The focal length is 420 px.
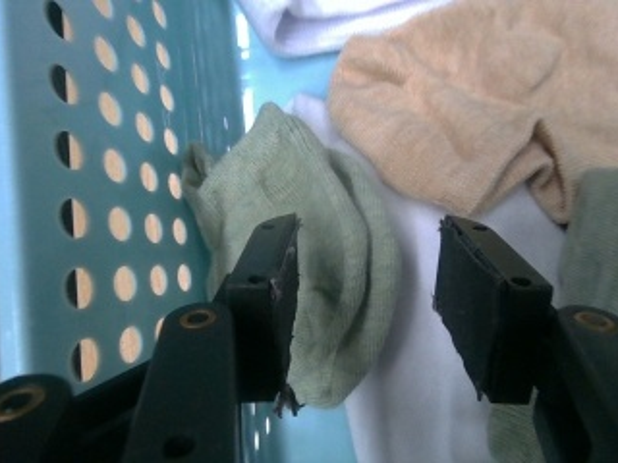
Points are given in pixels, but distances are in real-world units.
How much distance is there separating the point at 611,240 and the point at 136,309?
11.5 centimetres

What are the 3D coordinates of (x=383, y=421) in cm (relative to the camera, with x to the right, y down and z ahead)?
(2.2, 5.5, 12.1)

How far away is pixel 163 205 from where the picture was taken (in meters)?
0.129

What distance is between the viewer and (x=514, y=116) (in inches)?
4.82

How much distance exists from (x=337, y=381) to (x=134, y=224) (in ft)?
0.225

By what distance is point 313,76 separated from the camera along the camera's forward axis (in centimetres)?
15.5

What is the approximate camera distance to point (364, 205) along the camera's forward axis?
110 millimetres

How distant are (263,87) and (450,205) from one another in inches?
3.29

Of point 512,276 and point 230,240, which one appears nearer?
point 512,276

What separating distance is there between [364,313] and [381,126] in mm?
58

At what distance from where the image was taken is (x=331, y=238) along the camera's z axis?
10.8cm

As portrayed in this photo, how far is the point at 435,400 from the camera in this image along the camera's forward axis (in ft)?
0.391

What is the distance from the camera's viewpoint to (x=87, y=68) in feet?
0.340

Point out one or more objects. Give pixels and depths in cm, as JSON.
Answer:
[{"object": "green sock", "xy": [335, 240], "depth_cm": 10.7}, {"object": "basket wall", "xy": [26, 193], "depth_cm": 8.1}, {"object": "tan sock", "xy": [516, 95], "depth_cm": 13.0}]

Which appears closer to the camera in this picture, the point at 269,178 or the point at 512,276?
the point at 512,276

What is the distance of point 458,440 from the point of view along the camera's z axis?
119 millimetres

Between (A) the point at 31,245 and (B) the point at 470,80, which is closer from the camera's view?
(A) the point at 31,245

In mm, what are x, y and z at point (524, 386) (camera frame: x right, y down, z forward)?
(38, 27, 72)
